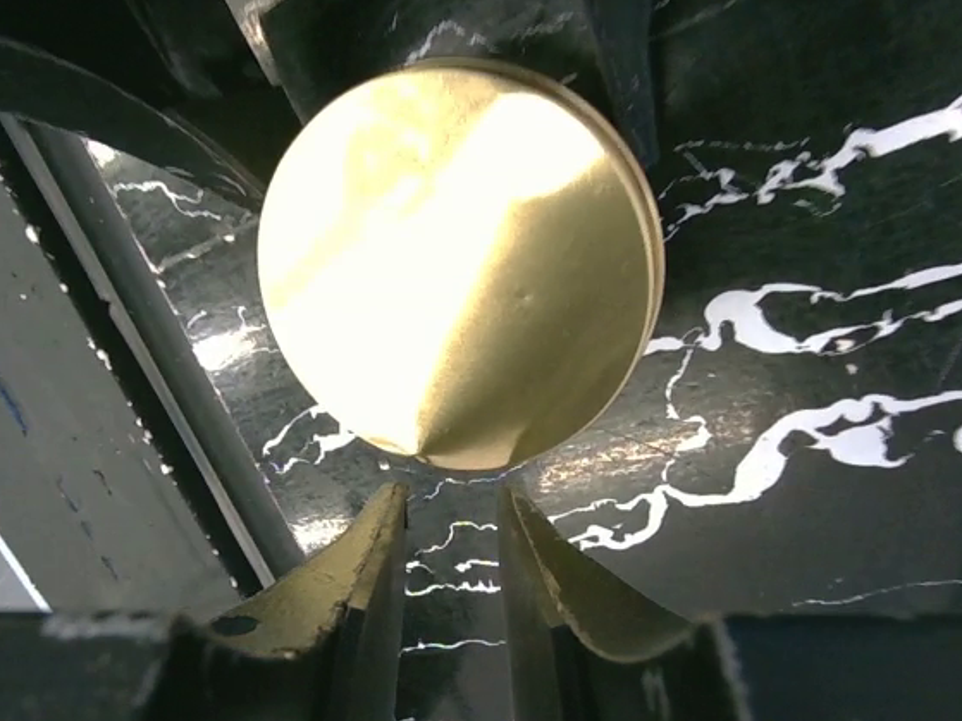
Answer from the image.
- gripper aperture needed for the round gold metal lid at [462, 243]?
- I'd estimate 3.1 inches.
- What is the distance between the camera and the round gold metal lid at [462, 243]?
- I'd say 5.0 inches.
